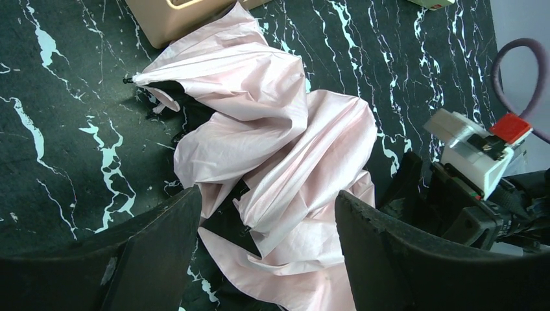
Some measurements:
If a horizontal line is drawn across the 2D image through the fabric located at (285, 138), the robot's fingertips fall below it.
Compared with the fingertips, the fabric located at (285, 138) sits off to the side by 12 millimeters to the right.
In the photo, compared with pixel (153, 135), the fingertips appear lower.
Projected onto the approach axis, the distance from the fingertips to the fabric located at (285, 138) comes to 35 millimeters.
